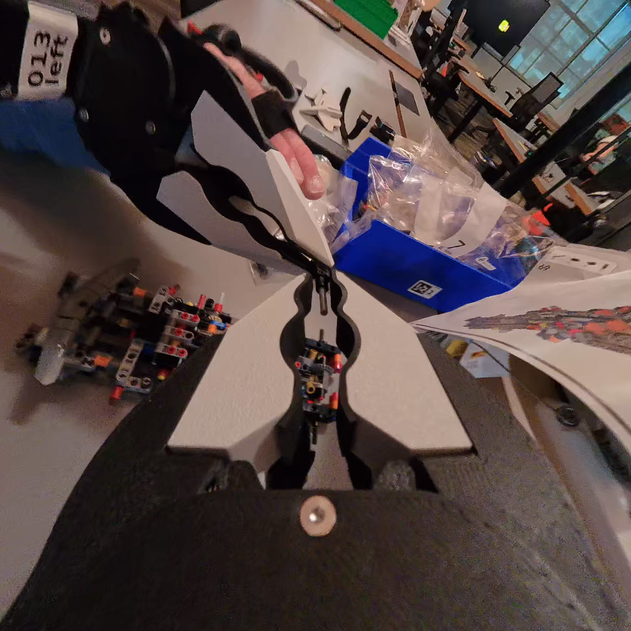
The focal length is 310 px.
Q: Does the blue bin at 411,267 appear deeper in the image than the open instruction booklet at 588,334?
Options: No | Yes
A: Yes
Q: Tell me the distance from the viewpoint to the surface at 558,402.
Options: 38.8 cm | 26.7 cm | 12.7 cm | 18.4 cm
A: 18.4 cm
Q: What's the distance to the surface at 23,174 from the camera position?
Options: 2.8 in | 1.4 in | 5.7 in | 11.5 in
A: 11.5 in
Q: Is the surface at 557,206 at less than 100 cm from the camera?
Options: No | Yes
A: No
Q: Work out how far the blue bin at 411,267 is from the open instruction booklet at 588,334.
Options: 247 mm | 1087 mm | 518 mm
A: 247 mm
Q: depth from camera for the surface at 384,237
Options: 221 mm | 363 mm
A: 363 mm
